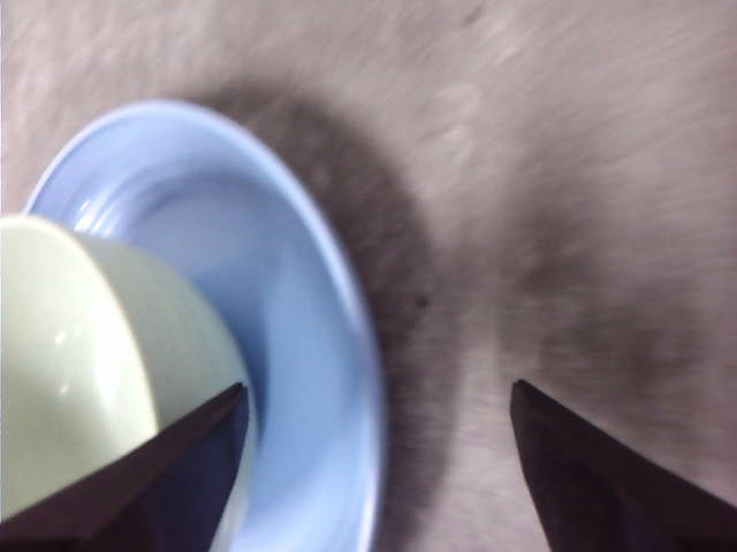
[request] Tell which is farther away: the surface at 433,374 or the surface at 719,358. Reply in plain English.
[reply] Probably the surface at 433,374.
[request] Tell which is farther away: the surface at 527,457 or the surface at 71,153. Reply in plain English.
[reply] Probably the surface at 71,153.
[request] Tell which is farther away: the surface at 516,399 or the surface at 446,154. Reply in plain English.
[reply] Probably the surface at 446,154.
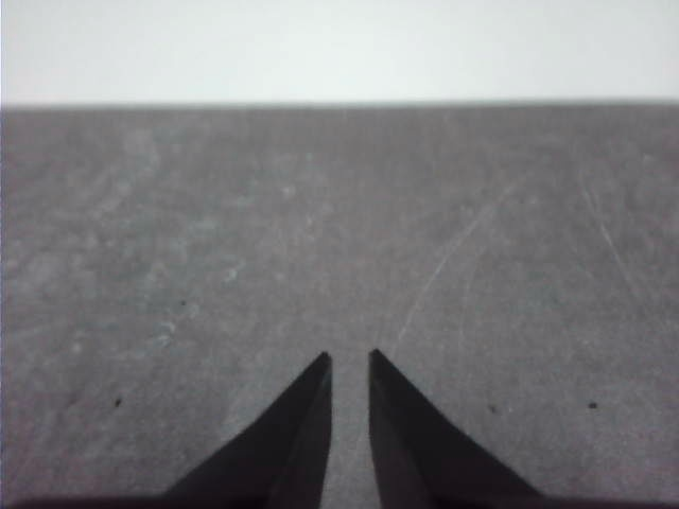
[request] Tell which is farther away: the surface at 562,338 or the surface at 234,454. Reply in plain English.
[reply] Probably the surface at 562,338.
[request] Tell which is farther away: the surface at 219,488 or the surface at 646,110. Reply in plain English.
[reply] Probably the surface at 646,110.
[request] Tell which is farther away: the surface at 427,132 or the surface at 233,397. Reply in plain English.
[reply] Probably the surface at 427,132.
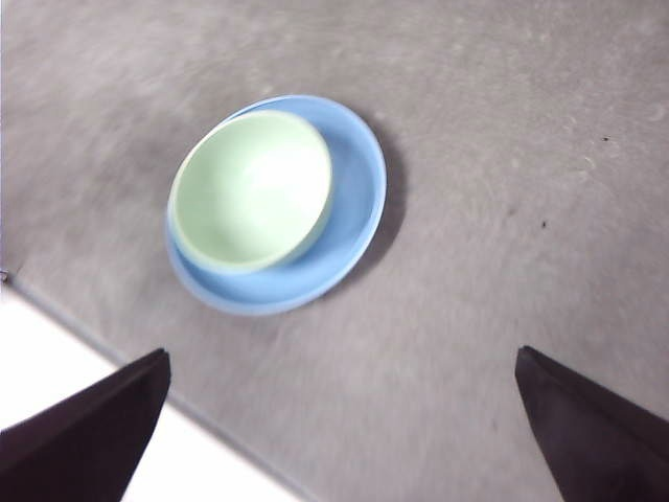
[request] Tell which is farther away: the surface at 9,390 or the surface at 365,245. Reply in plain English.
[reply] Probably the surface at 9,390.
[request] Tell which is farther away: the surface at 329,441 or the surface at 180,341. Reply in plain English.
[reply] Probably the surface at 180,341.
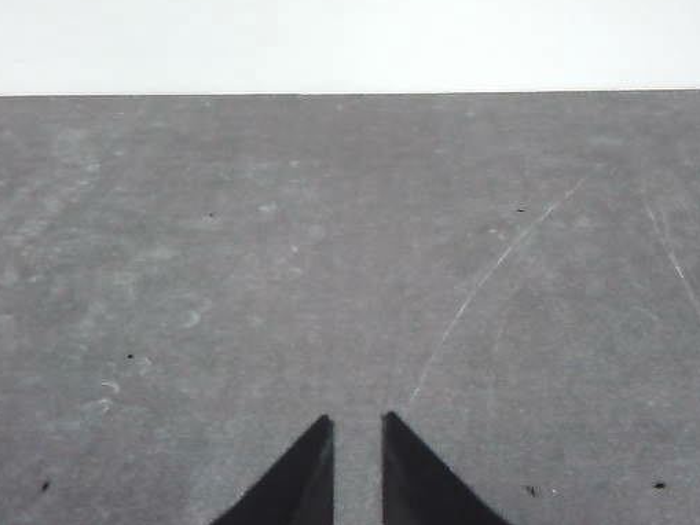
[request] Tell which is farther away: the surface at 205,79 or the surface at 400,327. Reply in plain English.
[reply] Probably the surface at 205,79.
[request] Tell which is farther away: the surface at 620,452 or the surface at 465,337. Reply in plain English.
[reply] Probably the surface at 465,337.
